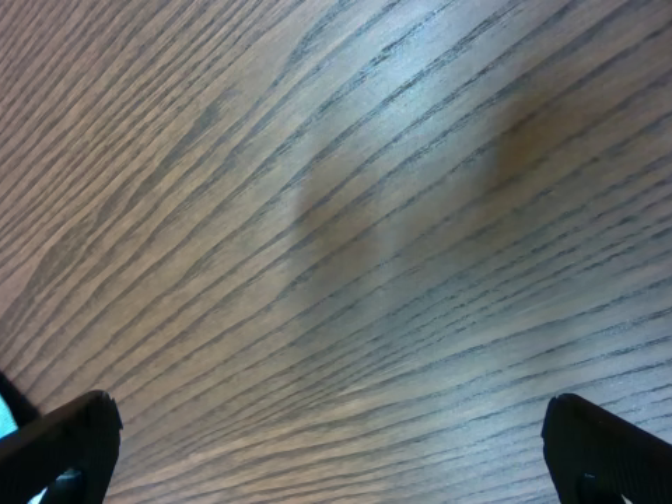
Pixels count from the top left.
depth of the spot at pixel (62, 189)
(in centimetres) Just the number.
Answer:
19.2
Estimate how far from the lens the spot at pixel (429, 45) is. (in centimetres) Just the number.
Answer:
13.5
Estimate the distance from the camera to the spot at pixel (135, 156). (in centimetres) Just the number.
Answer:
17.6
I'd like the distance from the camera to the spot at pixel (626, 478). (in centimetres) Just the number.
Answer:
7.1
